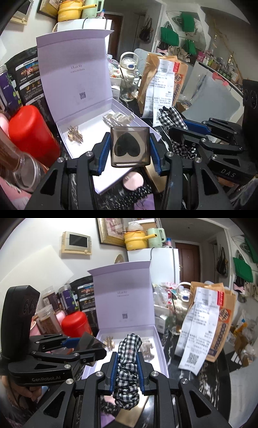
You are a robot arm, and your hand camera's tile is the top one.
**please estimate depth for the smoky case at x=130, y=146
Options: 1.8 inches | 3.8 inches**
3.8 inches

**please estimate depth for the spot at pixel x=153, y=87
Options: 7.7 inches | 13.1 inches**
13.1 inches

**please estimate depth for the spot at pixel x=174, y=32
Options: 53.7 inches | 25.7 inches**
53.7 inches

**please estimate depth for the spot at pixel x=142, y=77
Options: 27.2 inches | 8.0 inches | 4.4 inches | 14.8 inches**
14.8 inches

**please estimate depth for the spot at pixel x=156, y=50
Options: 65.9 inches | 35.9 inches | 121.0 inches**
65.9 inches

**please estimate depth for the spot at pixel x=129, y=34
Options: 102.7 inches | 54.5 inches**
102.7 inches

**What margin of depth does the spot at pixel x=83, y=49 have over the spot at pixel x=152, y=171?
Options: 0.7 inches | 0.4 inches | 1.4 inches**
1.4 inches

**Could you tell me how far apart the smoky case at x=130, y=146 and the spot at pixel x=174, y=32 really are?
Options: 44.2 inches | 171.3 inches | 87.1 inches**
87.1 inches

